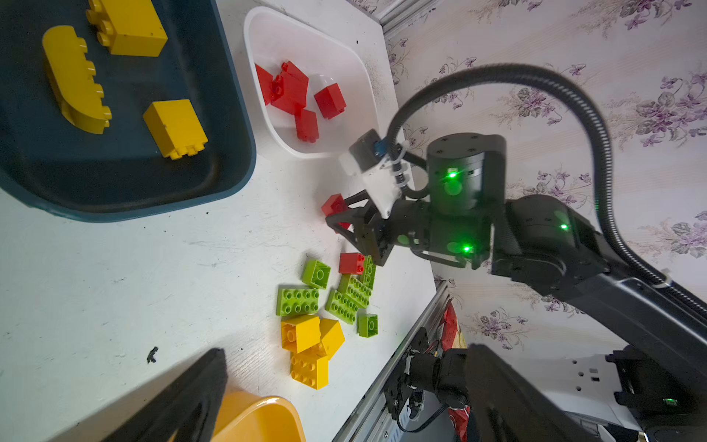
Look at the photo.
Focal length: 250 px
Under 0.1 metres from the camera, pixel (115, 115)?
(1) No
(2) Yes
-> (1)
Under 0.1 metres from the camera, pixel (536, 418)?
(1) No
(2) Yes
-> (2)
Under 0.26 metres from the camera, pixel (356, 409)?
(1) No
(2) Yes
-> (1)
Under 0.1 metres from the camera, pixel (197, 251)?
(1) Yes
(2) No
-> (2)
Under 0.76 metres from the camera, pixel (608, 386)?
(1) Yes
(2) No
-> (1)
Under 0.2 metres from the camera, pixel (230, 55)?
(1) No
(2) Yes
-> (1)
